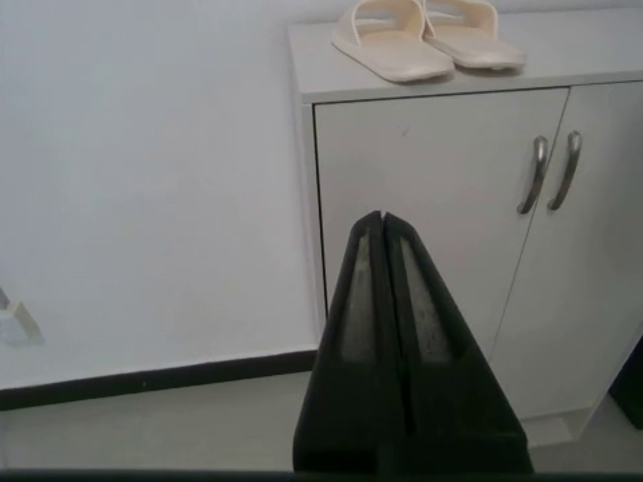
The range from the camera to the point at (173, 256) is 84.8cm.
The point at (194, 184) has a depth from the camera of 76.8cm.
From the lens, the point at (448, 70) is about 39.6cm away.
The point at (283, 229) appears at a camera distance of 83.9cm.
From the viewpoint of this photo, the point at (180, 225) is 81.1cm away.
